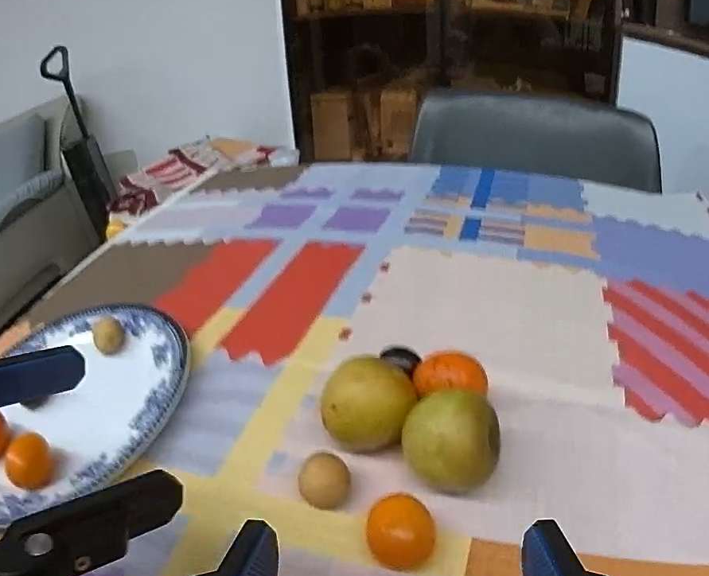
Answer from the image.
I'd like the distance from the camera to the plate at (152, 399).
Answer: 11.4in.
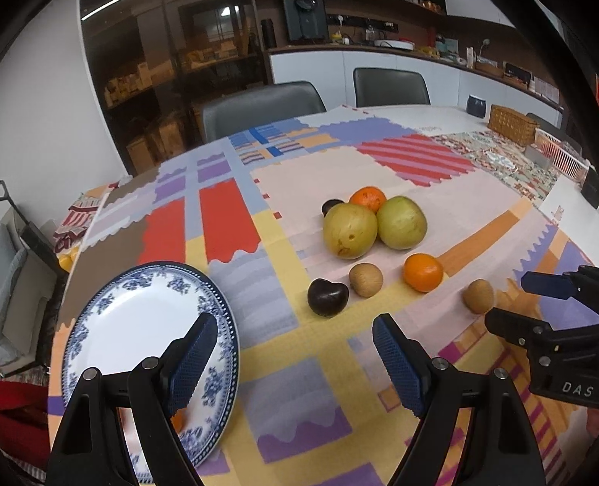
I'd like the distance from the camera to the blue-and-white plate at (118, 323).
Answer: 7.0in.
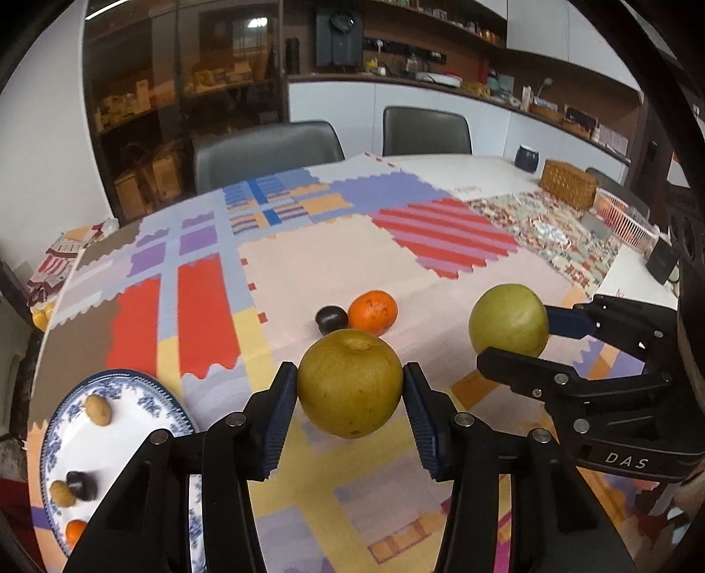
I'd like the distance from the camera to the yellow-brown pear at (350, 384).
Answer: 3.8in.
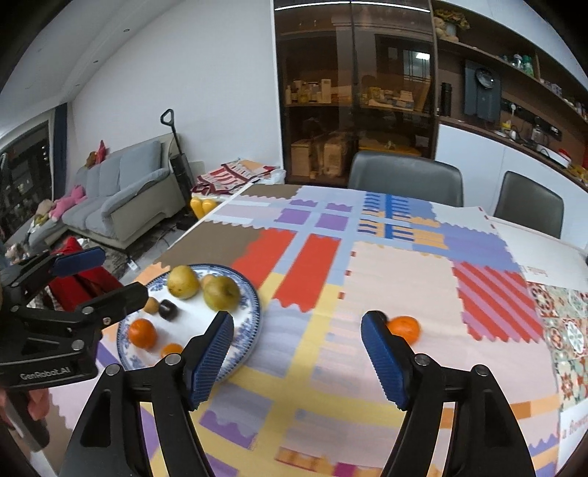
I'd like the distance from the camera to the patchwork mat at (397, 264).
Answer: 13.9in.
